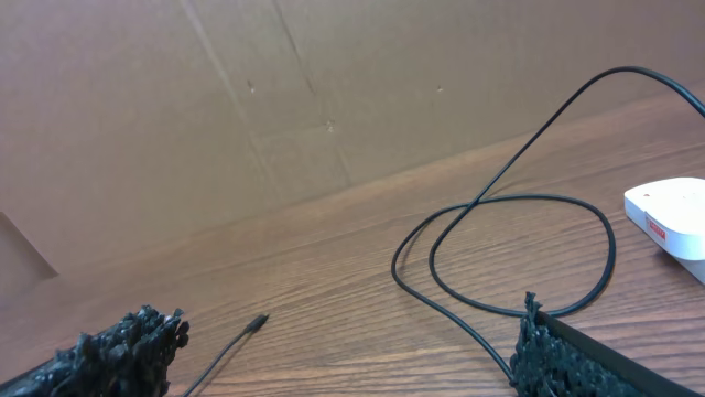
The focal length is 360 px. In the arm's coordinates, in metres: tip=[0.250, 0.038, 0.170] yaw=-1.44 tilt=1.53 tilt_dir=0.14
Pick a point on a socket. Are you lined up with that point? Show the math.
Socket: at (672, 215)
Where the gripper would land, going straight down: below the picture
Error right in the picture ≈ 0.197 m
Error up in the picture ≈ 0.158 m
Picture right, in the arm's axes = (cos(yaw), sin(yaw)) = (cos(-1.44), sin(-1.44)) = (0.130, -0.991)
Picture up, in the arm's axes = (-sin(yaw), cos(yaw)) = (0.991, 0.130)
Move = error right × picture right + error up × picture up = 0.197 × (0.130, -0.991) + 0.158 × (0.991, 0.130) = (0.182, -0.175) m
New position = tip + move = (0.250, 0.038) + (0.182, -0.175) = (0.432, -0.137) m
Distance to move = √(0.182² + (-0.175)²) = 0.252 m
Lined up (within 0.02 m)? 0.252 ≥ 0.02, so no
